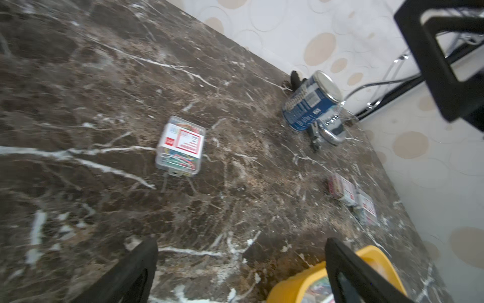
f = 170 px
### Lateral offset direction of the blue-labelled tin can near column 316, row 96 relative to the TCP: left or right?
Right.

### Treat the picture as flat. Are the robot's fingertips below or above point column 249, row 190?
Below.

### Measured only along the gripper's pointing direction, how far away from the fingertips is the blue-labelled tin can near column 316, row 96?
31.2 centimetres.

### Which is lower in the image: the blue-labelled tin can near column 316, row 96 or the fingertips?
The fingertips.

